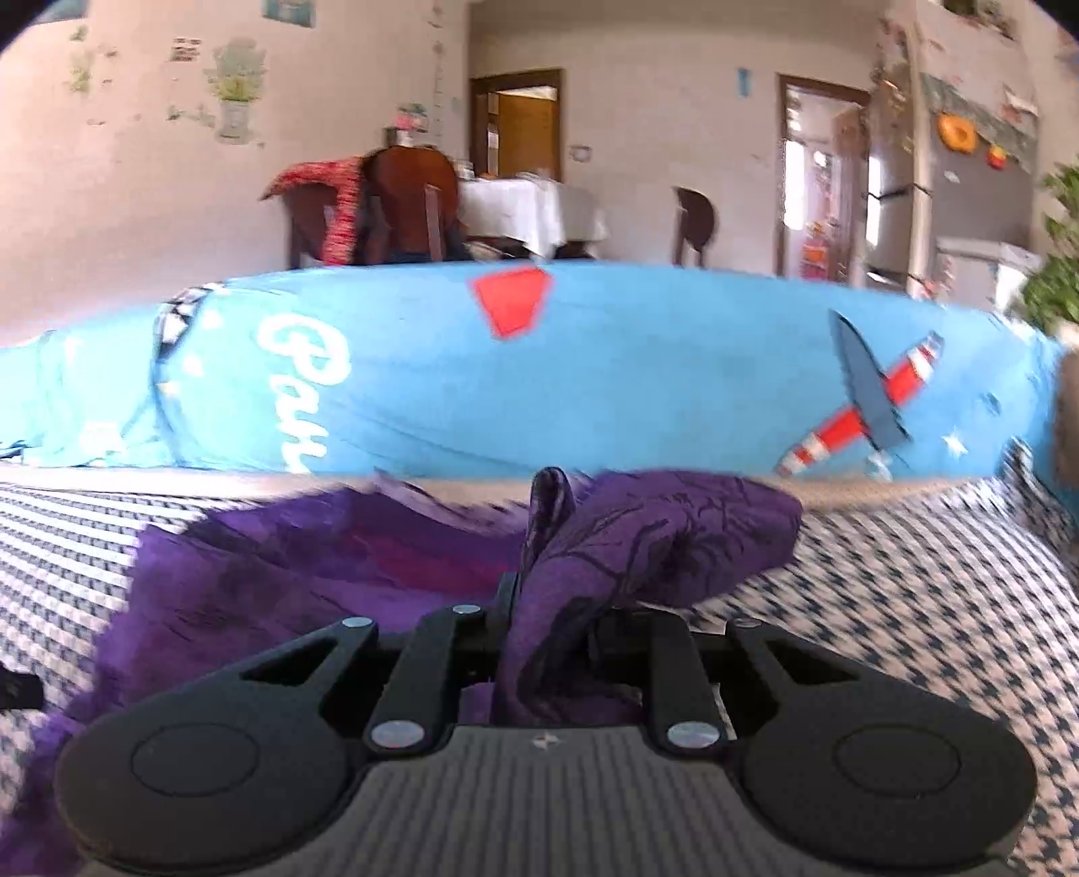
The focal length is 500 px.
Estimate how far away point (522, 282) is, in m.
0.360
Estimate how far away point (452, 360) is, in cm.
36.4
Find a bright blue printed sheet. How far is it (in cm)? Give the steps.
Position in the image: (473, 370)
Endpoints: (530, 267), (530, 474)
Apparent size = 474 - 267 = 207 px
Real size ≈ 15.8 cm
Distance = focal length * real size / apparent size = 500 * 15.8 / 207 = 38.2 cm
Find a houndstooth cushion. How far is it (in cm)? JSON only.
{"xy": [953, 589], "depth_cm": 24.6}
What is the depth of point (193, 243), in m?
1.240
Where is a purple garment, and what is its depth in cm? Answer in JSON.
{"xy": [245, 583], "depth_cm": 24.0}
